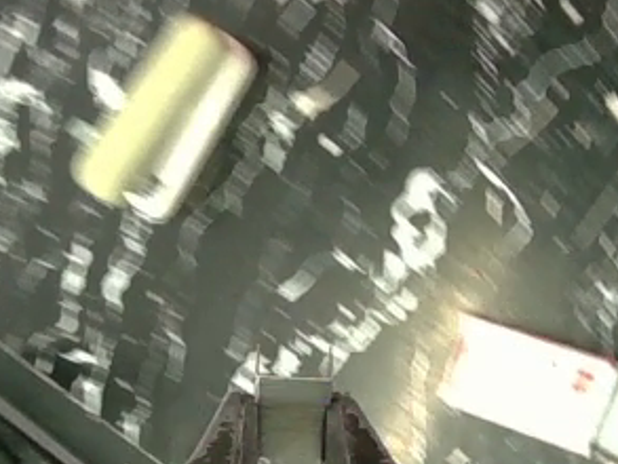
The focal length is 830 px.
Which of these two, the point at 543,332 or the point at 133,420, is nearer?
the point at 543,332

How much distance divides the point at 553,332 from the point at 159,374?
0.719ft

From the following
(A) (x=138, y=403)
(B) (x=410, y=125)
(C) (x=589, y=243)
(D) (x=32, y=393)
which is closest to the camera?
(C) (x=589, y=243)

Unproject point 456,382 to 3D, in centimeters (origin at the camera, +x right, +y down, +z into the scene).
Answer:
(6.5, 6.7, 36.0)

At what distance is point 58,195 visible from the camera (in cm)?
51.1

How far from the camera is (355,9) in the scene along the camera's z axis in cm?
41.9

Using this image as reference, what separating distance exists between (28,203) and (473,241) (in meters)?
0.293

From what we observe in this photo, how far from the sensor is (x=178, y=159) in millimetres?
452

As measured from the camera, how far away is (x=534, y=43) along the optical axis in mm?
372

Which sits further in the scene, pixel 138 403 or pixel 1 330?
pixel 1 330

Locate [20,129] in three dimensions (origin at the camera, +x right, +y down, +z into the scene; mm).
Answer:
(-184, -65, 534)

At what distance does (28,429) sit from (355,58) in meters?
0.302

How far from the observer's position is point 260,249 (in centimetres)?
43.2

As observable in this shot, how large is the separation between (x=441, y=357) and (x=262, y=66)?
0.181 metres

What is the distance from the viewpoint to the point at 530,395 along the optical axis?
34.2 cm

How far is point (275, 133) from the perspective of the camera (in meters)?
0.436

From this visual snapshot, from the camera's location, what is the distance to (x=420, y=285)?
0.385 meters

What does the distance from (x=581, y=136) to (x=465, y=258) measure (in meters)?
0.072

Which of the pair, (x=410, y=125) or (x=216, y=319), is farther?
(x=216, y=319)

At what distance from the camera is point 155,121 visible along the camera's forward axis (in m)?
0.418

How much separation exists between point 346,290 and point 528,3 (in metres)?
0.154

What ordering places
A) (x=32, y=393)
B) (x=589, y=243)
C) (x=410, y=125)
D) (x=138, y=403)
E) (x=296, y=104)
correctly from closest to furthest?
(x=589, y=243) < (x=410, y=125) < (x=296, y=104) < (x=138, y=403) < (x=32, y=393)

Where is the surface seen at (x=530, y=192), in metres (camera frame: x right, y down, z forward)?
(0.097, -0.017, 0.364)
